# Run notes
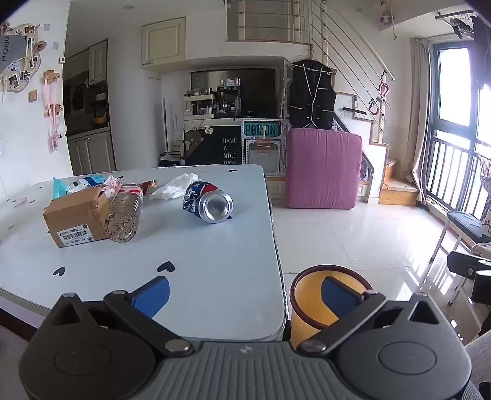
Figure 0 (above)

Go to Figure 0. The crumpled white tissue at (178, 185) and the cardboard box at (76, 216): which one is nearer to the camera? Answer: The cardboard box.
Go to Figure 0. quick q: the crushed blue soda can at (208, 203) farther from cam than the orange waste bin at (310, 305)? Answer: No.
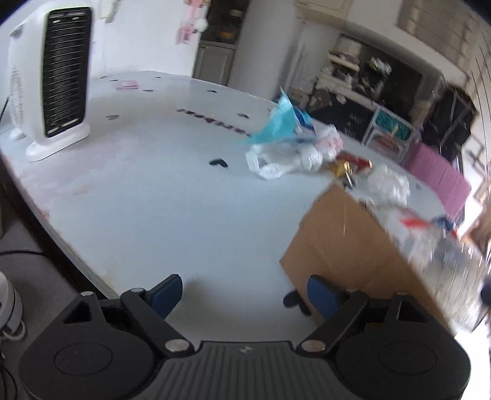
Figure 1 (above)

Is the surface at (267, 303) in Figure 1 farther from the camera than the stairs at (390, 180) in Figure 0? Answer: No.
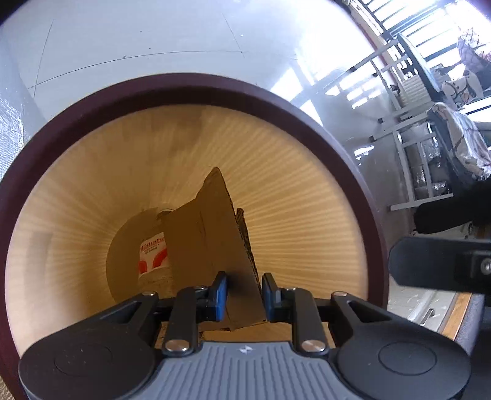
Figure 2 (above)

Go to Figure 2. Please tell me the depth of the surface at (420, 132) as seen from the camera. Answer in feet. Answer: Roughly 3.6 ft.
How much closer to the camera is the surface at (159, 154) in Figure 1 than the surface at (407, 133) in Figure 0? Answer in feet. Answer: 7.0 ft.
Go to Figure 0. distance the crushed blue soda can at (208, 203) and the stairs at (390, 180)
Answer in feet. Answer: Roughly 9.1 ft.
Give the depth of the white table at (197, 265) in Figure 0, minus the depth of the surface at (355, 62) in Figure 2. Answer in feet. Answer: -3.0 ft.
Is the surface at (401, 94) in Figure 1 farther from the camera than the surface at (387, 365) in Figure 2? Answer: Yes.
